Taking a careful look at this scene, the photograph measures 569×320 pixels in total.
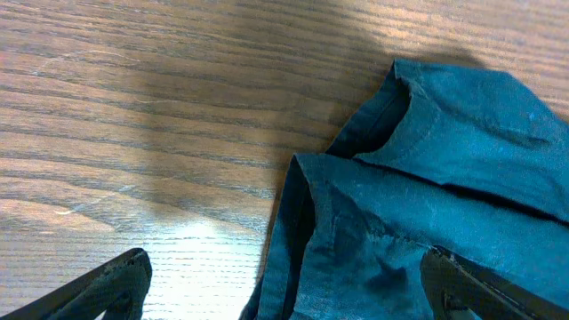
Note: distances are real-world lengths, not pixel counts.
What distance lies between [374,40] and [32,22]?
179 mm

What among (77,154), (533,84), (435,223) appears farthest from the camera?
(533,84)

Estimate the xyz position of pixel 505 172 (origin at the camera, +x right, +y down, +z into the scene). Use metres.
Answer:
(0.135, 0.007, 0.176)

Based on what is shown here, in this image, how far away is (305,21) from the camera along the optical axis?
0.535 ft

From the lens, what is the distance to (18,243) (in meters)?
0.14

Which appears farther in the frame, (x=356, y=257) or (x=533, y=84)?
(x=533, y=84)

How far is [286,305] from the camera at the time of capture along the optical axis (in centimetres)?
16.6

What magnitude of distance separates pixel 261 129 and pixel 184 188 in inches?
2.07

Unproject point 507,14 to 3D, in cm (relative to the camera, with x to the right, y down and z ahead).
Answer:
(14.3, -9.5, 18.5)

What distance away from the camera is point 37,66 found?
14.1 centimetres

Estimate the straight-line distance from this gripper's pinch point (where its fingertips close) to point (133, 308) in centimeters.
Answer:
4.7

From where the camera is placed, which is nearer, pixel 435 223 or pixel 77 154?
pixel 77 154

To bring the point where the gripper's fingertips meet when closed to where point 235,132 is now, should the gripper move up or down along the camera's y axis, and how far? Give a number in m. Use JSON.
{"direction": "up", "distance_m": 0.049}

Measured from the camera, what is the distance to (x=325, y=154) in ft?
0.54

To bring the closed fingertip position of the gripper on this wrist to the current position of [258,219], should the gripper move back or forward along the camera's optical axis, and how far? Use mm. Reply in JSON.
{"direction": "forward", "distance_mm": 68}

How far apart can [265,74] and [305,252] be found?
10.2 cm

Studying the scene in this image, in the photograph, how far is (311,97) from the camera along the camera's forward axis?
0.17 m

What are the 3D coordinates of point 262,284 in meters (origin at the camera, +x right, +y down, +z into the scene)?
(-0.014, 0.070, 0.163)

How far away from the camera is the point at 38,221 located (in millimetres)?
144

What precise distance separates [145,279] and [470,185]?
0.18 metres

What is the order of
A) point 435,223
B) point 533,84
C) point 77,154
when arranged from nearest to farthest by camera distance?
point 77,154 < point 435,223 < point 533,84

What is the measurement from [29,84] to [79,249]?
0.283 ft

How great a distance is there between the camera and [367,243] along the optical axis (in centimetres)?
16.5

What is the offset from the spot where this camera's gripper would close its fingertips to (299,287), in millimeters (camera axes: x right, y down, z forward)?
(8, 39, 70)

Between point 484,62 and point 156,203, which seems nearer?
point 156,203

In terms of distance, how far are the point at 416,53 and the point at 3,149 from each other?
0.23 metres

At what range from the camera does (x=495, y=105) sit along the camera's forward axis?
0.17m
